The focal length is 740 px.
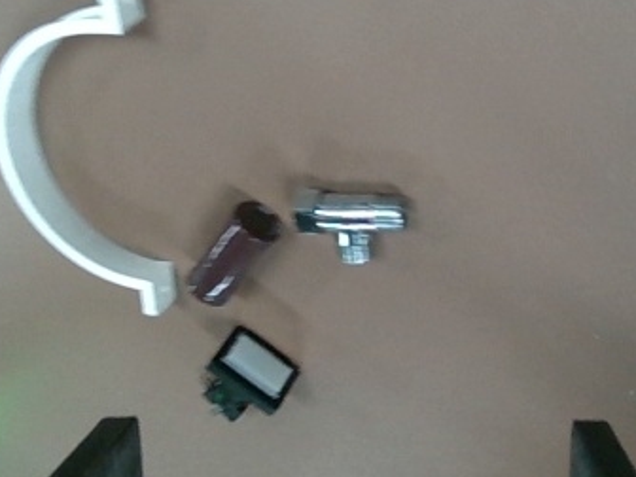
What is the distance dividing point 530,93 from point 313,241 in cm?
15.1

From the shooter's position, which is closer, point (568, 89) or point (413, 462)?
point (568, 89)

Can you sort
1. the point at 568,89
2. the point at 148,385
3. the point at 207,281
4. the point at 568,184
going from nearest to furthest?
the point at 568,89 < the point at 568,184 < the point at 207,281 < the point at 148,385

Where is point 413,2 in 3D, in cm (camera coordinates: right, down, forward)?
(4.5, -11.2, 33.9)

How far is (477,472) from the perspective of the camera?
1.541 ft

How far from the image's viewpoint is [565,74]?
33.1cm

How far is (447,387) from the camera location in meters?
0.44

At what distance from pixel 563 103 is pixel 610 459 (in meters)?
0.24

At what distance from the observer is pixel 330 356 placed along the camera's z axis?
46.2cm

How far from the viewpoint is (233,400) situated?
0.48 metres

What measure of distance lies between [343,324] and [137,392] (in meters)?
0.17

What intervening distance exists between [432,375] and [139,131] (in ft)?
0.73

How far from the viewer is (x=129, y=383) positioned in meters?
0.53

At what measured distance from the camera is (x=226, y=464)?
540mm

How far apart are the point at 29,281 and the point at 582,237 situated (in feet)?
1.18

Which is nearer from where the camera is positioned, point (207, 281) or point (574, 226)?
point (574, 226)

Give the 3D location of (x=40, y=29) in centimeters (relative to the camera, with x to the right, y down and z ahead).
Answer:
(-14.4, -11.0, 39.5)

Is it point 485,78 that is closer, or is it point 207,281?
point 485,78

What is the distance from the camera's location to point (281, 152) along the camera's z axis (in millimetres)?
402

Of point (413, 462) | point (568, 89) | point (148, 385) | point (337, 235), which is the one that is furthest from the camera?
point (148, 385)

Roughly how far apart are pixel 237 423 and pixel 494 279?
0.709ft

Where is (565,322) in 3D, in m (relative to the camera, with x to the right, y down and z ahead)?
(0.136, 0.047, 0.396)

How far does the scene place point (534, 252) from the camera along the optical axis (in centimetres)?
38.2
